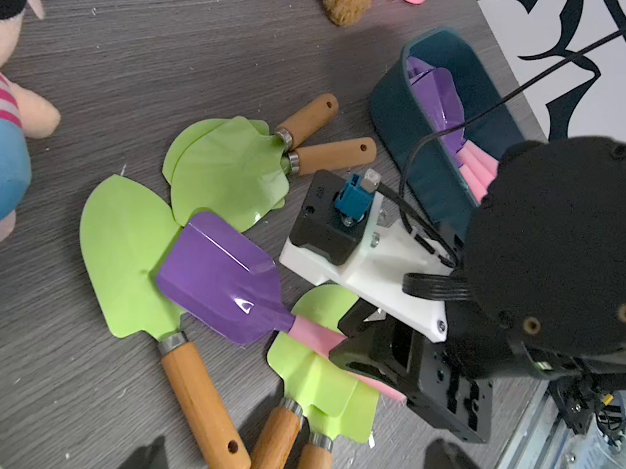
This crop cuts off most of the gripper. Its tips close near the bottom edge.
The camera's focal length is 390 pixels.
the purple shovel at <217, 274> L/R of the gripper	left
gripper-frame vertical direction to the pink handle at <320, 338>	down
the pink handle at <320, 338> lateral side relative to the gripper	right
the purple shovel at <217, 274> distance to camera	10.9 in
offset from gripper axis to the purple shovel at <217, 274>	1.9 in left; 2.1 in down
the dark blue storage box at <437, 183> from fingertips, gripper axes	5.8 in right; 1.5 in down; 12.2 in forward
